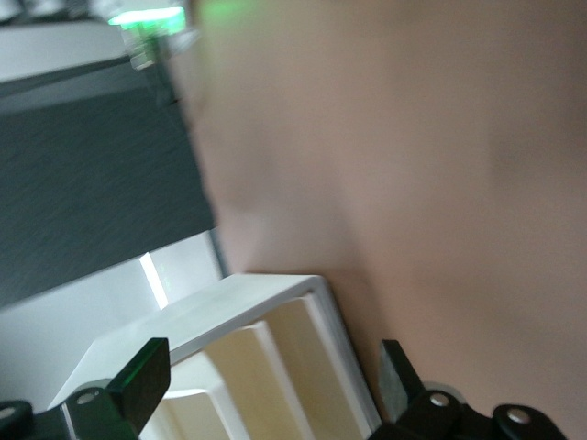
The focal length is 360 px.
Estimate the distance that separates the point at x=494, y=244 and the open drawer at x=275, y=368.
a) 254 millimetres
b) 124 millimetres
a
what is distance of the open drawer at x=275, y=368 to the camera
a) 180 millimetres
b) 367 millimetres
b
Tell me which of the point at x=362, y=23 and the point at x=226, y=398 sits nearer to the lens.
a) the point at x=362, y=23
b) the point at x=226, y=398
a
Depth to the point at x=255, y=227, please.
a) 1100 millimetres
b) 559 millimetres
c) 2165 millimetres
b
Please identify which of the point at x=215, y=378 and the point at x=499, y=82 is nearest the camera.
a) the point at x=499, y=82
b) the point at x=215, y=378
a
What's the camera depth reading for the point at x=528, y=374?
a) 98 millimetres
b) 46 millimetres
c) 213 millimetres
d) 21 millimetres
c
